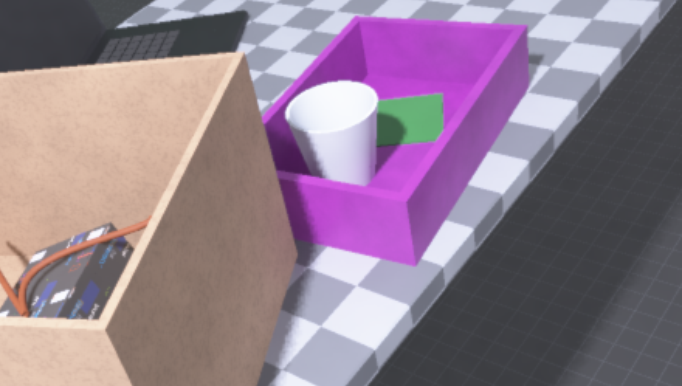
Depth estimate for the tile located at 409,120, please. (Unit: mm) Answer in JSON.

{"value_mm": 952}

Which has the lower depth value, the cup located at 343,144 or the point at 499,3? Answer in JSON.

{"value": "cup located at 343,144"}

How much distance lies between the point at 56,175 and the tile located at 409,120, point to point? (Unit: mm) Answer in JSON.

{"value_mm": 386}

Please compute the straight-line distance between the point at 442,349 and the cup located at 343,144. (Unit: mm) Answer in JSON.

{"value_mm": 851}

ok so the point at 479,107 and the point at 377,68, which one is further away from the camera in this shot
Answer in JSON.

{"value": "point at 377,68"}

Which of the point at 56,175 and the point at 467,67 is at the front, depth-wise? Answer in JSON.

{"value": "point at 56,175"}

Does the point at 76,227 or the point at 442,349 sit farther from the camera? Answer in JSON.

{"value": "point at 442,349"}

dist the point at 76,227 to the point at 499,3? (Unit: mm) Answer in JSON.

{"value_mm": 617}

